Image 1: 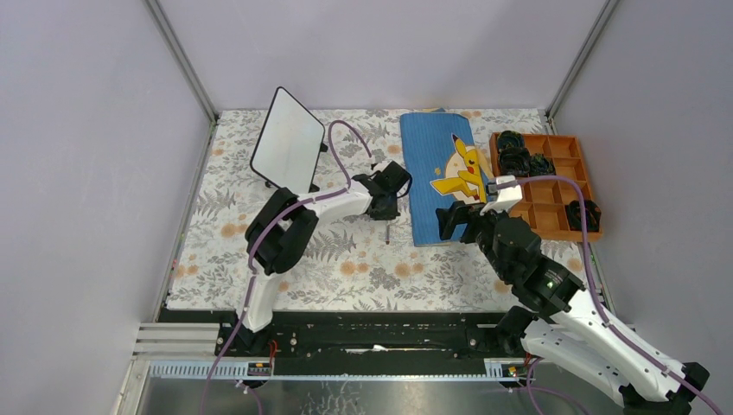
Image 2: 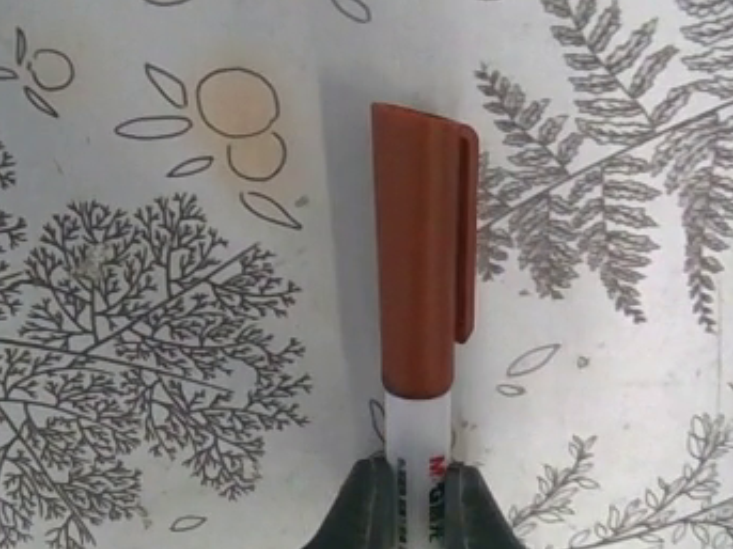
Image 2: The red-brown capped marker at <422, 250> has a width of 1.4 centimetres.
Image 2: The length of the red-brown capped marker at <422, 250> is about 4.2 centimetres.
